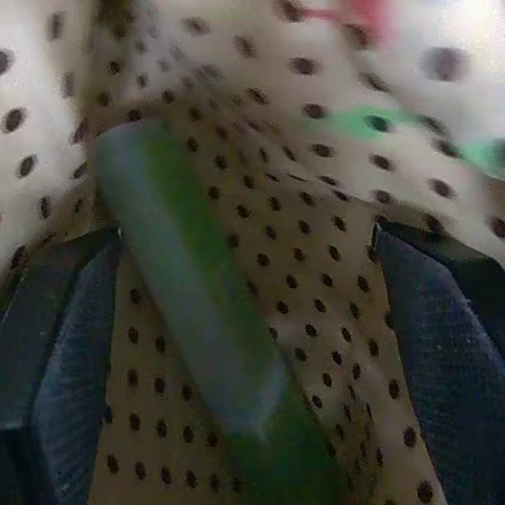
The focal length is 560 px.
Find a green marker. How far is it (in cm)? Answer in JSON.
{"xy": [206, 311], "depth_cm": 11.6}
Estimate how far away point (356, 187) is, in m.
0.102
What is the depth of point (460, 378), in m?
0.072
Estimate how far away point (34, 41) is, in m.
0.072
